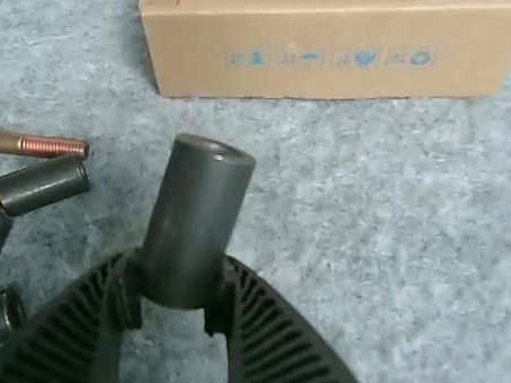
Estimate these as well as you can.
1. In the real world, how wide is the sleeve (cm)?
1.8 cm
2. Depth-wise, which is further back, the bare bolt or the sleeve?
The bare bolt
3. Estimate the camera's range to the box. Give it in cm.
21.1 cm
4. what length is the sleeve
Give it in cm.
3.8 cm
